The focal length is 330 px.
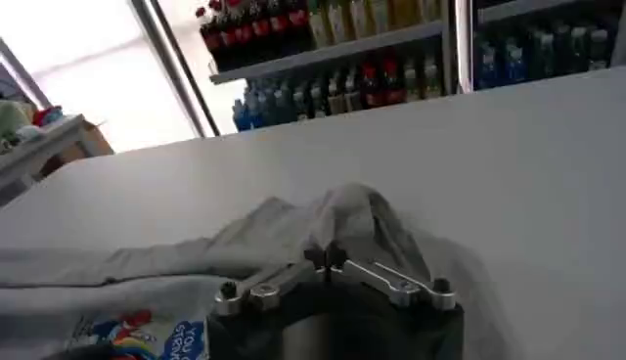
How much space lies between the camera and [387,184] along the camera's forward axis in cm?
32.5

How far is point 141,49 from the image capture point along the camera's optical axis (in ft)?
6.678

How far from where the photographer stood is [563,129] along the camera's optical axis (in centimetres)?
31.7

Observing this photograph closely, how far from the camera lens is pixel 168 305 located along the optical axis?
0.859 feet

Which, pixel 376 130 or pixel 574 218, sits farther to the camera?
pixel 376 130

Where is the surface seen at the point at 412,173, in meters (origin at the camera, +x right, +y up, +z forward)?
(0.097, 0.013, 0.329)

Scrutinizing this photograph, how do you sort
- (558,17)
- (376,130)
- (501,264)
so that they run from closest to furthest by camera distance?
(501,264), (376,130), (558,17)

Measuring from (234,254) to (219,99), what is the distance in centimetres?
200.8

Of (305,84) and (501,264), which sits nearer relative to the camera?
(501,264)

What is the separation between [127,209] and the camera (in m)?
0.437

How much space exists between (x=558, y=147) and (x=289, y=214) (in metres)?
0.258

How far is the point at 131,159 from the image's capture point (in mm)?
590

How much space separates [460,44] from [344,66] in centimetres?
52.4

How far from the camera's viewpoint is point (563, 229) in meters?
0.228

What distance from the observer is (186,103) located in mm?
2136

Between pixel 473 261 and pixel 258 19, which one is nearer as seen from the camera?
pixel 473 261

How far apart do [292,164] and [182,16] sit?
72.98 inches

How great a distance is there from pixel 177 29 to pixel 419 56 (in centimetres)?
143.4

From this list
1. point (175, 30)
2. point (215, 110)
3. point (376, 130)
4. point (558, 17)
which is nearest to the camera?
point (376, 130)

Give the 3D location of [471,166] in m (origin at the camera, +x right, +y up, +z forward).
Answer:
(0.150, 0.019, 0.312)

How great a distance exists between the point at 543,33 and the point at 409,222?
1.117 m

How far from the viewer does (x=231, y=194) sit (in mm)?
394

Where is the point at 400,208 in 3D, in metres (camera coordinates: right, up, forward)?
(0.075, -0.020, 0.292)
